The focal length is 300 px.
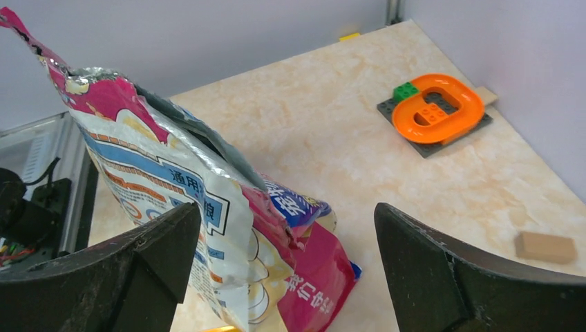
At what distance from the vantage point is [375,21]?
70.6 centimetres

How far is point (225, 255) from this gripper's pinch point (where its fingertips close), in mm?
65

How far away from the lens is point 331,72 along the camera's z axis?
0.601 metres

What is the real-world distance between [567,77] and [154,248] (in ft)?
1.561

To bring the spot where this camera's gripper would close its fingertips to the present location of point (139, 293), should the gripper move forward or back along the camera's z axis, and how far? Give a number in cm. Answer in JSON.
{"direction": "back", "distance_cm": 5.7}

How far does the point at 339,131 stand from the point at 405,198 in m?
0.161

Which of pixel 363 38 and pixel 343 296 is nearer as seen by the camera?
pixel 343 296

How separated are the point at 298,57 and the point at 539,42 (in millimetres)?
414

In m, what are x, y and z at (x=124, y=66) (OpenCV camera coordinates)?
(-0.366, -0.219, 0.641)

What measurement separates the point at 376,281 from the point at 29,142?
768 millimetres

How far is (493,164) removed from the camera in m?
0.433

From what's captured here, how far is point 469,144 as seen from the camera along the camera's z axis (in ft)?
1.502

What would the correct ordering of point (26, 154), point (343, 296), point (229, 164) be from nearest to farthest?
point (229, 164)
point (343, 296)
point (26, 154)

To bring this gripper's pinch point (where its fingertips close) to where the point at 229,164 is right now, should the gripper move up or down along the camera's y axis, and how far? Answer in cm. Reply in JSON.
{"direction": "up", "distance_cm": 2.3}

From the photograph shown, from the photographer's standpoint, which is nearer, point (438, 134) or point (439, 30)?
point (438, 134)

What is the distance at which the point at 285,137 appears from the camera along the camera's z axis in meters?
0.531

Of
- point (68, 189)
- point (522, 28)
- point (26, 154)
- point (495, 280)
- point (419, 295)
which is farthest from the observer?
point (26, 154)

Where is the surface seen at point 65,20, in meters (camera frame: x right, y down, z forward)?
(-0.422, -0.273, 0.546)

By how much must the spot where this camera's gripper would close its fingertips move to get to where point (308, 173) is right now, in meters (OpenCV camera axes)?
(0.029, -0.012, 0.334)

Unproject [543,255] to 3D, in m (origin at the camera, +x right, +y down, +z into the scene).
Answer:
(0.288, 0.101, 0.340)

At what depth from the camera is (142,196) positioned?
230 mm

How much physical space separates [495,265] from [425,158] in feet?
1.353

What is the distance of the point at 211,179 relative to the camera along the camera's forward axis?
0.159 m

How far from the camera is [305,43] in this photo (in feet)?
2.319

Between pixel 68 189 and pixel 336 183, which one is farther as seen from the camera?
pixel 68 189

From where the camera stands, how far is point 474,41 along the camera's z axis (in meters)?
0.488

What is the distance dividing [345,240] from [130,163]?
0.970 feet
